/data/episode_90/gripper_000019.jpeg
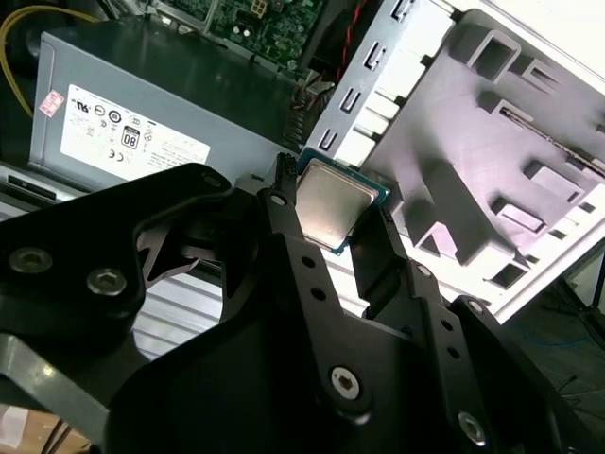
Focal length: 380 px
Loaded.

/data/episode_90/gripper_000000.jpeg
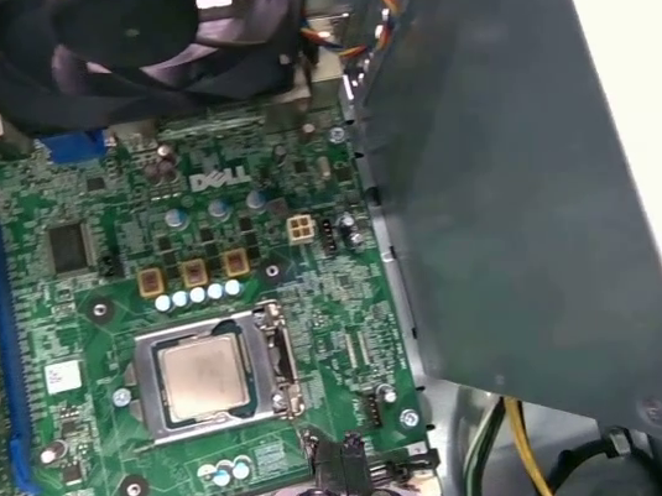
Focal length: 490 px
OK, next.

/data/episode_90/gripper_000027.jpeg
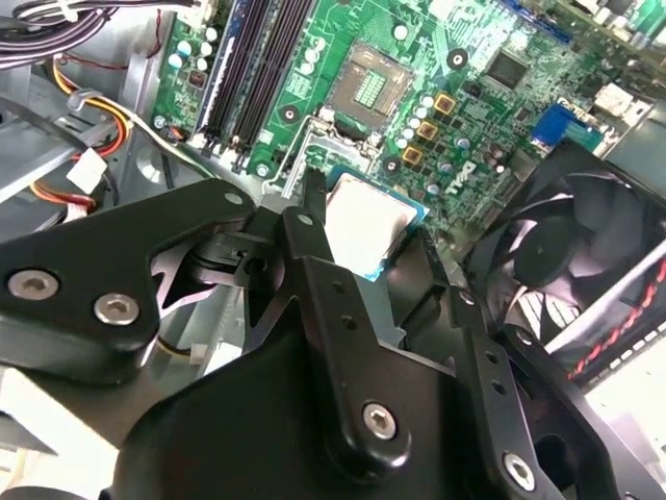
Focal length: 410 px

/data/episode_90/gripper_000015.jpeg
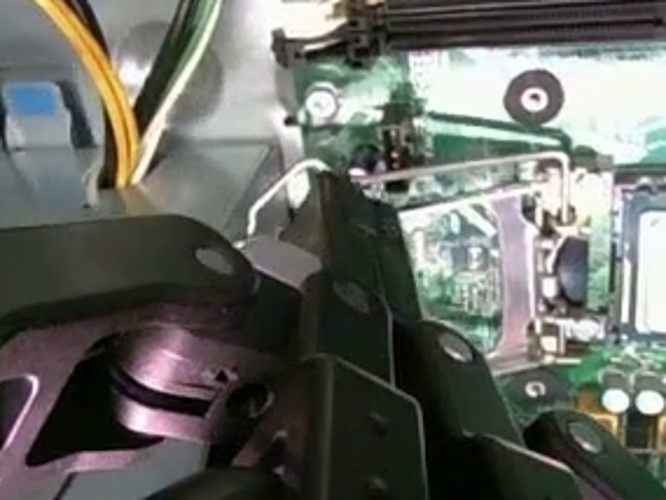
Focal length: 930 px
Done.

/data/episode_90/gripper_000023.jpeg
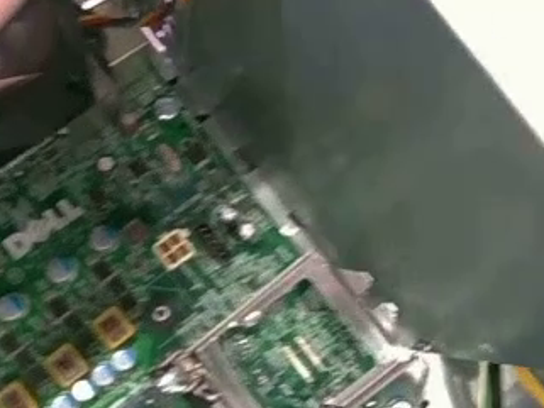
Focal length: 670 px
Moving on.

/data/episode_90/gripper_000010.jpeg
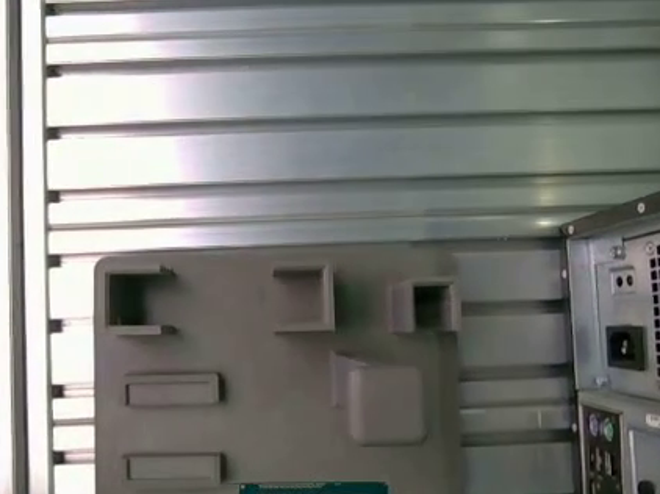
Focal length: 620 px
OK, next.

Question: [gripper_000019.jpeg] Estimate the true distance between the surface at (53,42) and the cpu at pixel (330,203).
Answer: 6.3 inches

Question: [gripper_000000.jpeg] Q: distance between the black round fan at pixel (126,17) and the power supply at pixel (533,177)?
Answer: 4.2 inches

